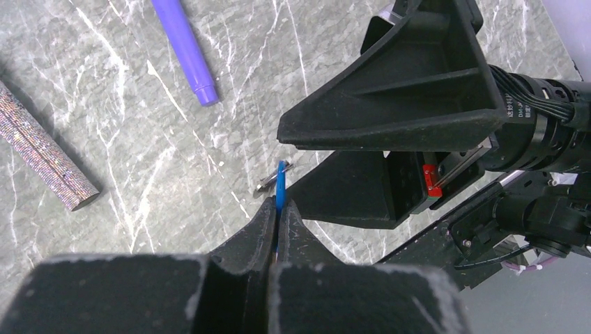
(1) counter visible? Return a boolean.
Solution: True
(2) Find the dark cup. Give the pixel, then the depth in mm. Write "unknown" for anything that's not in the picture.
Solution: unknown
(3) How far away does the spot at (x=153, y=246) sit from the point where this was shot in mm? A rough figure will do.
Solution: The camera is 423 millimetres from the spot at (x=153, y=246).
